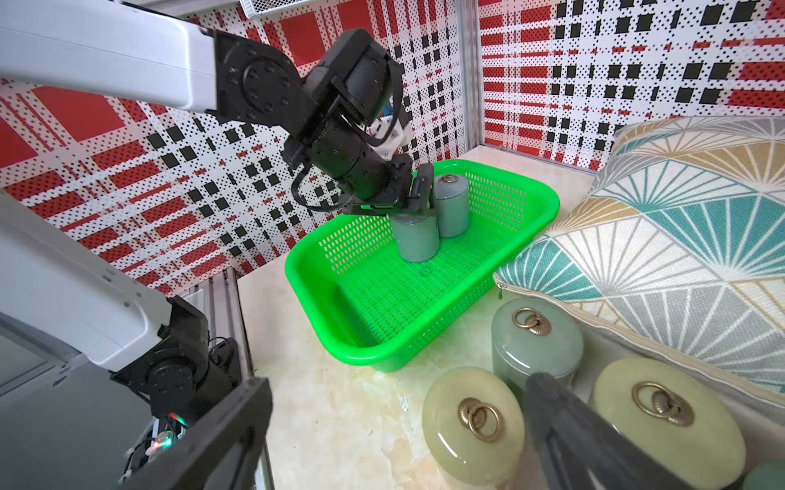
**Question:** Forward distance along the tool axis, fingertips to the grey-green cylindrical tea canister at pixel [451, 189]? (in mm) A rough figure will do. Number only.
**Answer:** 400

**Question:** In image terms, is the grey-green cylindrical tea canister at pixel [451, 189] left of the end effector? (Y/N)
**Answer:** N

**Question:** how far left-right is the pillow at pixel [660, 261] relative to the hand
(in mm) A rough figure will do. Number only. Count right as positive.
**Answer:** 223

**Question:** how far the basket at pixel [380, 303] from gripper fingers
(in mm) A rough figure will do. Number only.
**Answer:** 349

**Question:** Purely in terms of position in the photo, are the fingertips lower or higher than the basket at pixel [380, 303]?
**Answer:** lower

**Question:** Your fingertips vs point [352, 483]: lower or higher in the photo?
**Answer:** higher

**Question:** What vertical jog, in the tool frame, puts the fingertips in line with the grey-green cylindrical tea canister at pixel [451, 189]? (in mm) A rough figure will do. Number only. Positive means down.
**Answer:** 50

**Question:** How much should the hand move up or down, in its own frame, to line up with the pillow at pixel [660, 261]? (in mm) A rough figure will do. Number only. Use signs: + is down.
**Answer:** 29

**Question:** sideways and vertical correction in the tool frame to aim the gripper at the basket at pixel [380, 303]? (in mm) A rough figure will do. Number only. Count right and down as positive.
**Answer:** [-23, 193]

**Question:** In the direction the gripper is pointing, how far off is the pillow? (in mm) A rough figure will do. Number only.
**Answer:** 137

